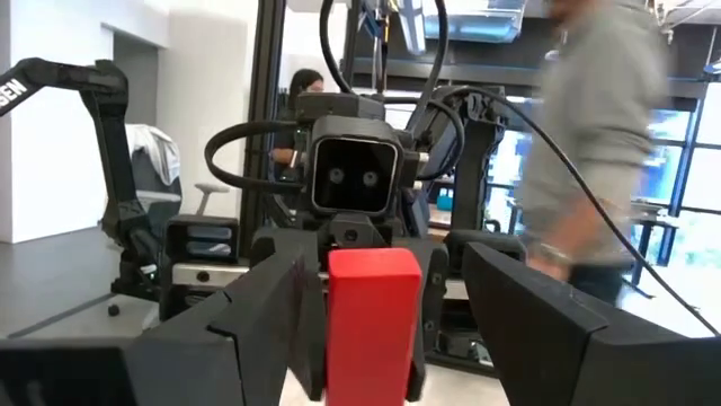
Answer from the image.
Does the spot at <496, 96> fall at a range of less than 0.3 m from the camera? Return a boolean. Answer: false
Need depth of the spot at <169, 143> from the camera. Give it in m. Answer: About 2.288 m.
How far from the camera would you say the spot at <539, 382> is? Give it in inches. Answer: It's 2.9 in away.
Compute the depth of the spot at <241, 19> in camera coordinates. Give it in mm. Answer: Around 3491 mm.
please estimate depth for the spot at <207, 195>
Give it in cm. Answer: Estimated at 259.5 cm.
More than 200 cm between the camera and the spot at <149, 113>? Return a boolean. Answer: true
